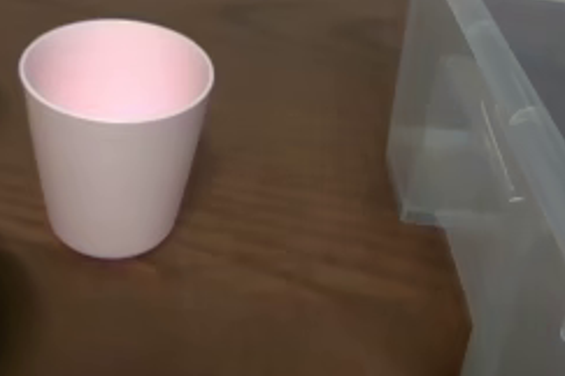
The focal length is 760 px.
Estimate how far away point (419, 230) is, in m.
0.37
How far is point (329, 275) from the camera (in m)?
0.34
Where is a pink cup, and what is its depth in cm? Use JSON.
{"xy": [115, 75], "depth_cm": 34.2}
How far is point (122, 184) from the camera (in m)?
0.30
